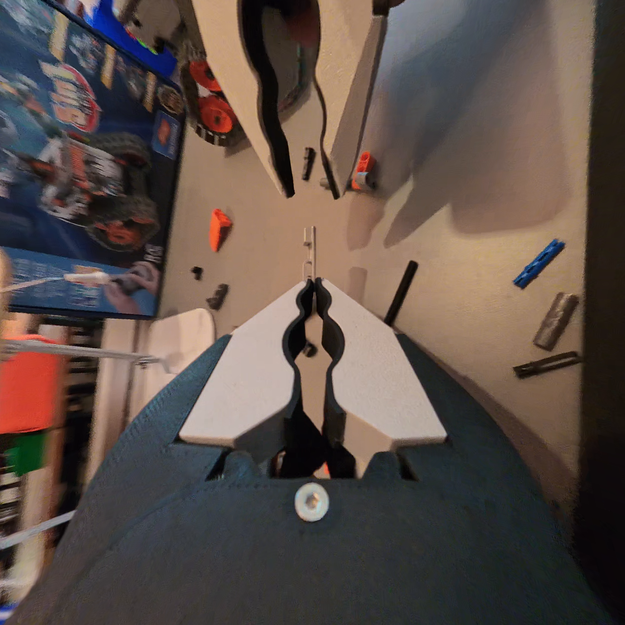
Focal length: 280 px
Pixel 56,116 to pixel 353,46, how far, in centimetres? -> 36.7 cm.
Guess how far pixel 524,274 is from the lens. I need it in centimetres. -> 12.3 cm.
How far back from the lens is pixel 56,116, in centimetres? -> 29.4 cm.
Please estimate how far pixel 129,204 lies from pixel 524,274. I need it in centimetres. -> 41.4 cm.
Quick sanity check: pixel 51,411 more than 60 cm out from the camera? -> Yes.
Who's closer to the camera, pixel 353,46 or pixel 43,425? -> Pixel 353,46.
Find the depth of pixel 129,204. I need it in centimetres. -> 34.9 cm.
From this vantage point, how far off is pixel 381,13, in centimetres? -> 9.0 cm.
